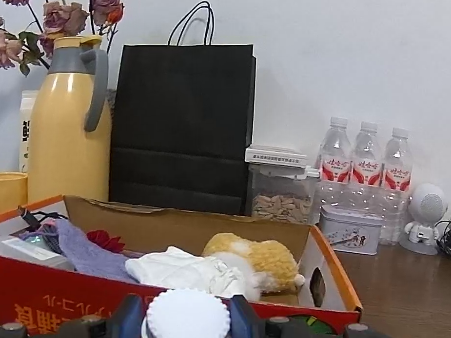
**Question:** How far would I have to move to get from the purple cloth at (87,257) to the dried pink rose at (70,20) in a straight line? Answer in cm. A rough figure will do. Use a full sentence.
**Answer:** The distance separating the purple cloth at (87,257) and the dried pink rose at (70,20) is roughly 45 cm.

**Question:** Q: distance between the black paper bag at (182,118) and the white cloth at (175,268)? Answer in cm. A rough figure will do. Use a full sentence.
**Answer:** The segment joining the black paper bag at (182,118) and the white cloth at (175,268) has a length of 39 cm.

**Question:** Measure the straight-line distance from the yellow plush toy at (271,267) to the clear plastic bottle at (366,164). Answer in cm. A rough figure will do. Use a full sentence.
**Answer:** The clear plastic bottle at (366,164) lies at a distance from the yellow plush toy at (271,267) of about 38 cm.

